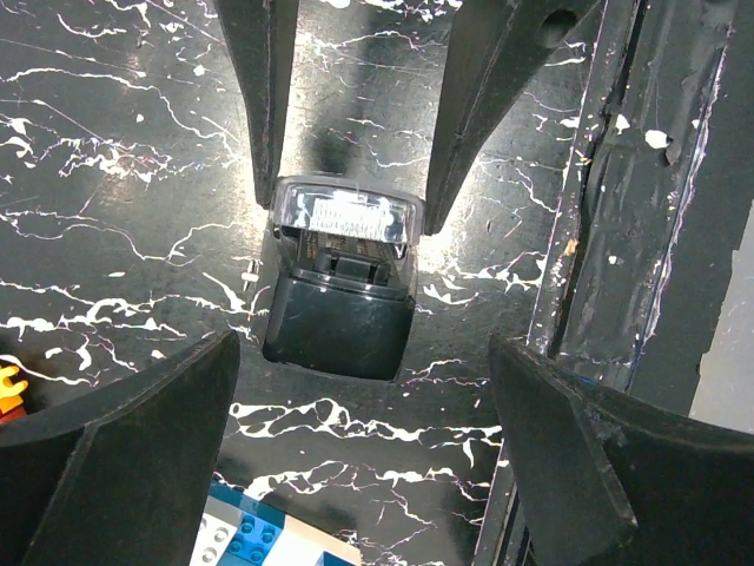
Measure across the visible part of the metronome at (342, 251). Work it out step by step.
Physical size ≈ 5.0 cm
Opposite edges: (331, 372), (350, 180)
Size in pixels = √((350 - 331)² + (372 - 180)²) = 193 px
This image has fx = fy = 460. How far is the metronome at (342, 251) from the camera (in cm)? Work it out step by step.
Distance from the camera = focal length × physical size / size in pixels = 460 × 5.0 / 193 = 11.9 cm
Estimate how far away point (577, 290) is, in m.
0.343
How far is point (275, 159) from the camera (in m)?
0.147
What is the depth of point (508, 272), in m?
0.331
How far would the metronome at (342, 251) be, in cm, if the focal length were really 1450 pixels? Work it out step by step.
Distance from the camera = focal length × physical size / size in pixels = 1450 × 5.0 / 193 = 37.6 cm
